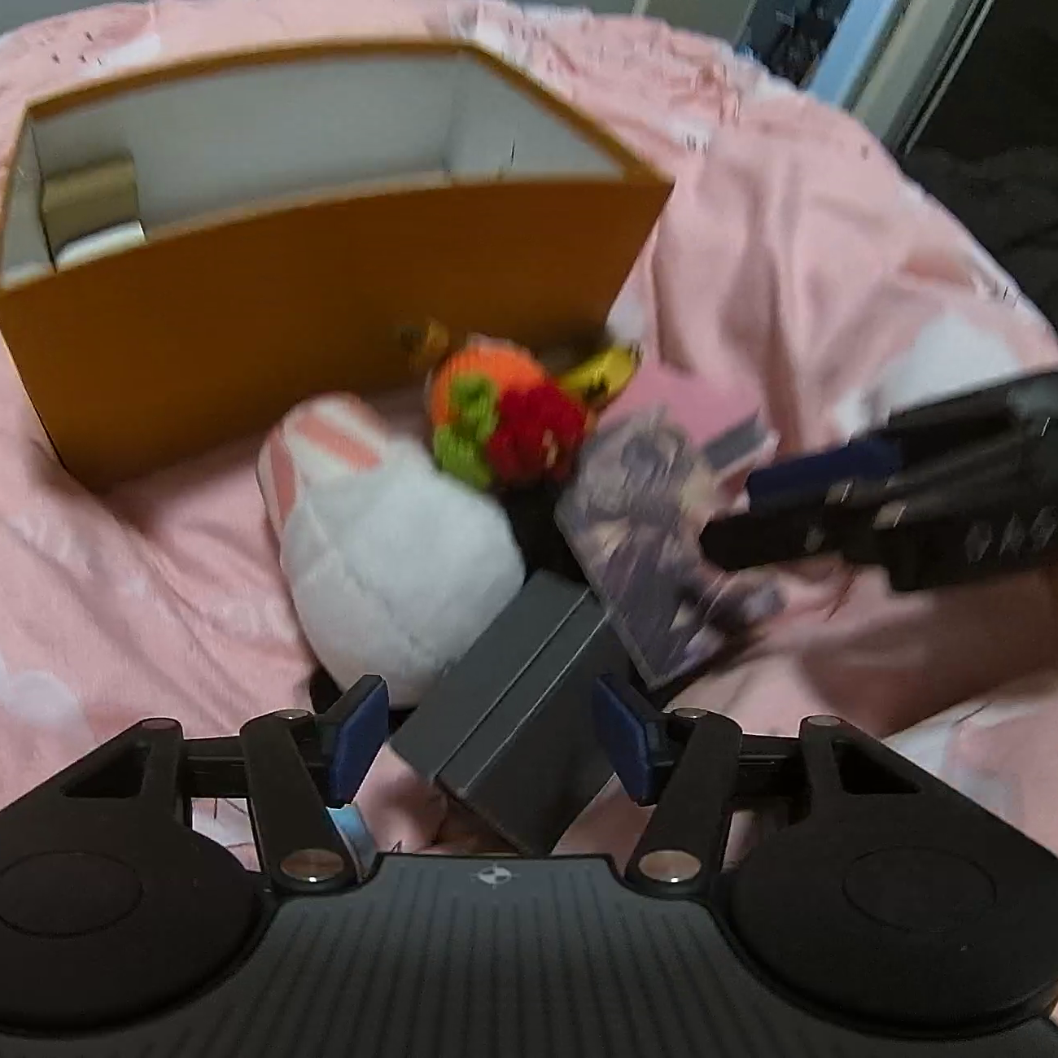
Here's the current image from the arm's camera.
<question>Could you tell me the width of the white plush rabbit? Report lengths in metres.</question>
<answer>0.068 metres or so.</answer>
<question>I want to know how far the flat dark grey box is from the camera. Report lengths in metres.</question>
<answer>Somewhere near 0.171 metres.</answer>
